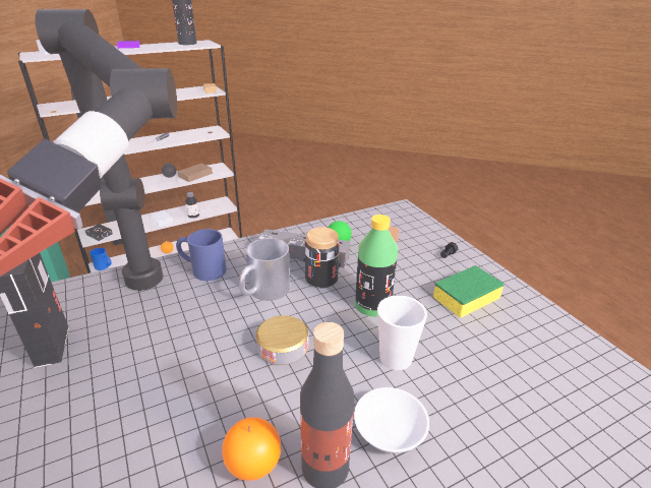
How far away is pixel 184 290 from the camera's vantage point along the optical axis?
872 millimetres

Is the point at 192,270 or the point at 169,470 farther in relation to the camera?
the point at 192,270

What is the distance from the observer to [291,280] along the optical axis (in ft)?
2.97

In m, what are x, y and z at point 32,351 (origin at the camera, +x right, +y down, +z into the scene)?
(-0.445, 0.163, 0.687)

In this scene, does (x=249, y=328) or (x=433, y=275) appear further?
(x=433, y=275)

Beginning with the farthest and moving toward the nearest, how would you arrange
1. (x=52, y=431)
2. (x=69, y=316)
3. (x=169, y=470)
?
(x=69, y=316) > (x=52, y=431) > (x=169, y=470)

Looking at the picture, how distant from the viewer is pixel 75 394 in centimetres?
66.3

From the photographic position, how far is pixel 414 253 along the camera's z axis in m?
0.99

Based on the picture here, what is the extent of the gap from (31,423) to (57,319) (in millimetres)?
166

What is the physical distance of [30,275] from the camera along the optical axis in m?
0.64

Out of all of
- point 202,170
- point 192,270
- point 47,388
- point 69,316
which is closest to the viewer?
point 47,388

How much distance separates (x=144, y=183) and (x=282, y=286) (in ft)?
4.91

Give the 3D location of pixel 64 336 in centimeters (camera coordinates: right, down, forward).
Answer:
(-43.2, 15.2, 75.0)

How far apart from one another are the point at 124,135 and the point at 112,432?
15.83 inches

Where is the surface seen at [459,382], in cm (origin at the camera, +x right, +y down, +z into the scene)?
(20.4, 21.2, 69.2)

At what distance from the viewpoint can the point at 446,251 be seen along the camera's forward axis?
0.96 m

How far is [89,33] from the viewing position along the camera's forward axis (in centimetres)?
56.6

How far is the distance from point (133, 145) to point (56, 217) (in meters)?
1.70

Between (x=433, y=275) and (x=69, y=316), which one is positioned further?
(x=433, y=275)

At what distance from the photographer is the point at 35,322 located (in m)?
0.67

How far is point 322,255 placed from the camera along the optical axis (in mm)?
836

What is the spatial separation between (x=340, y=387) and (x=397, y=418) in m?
0.20

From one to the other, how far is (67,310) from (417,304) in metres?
0.62
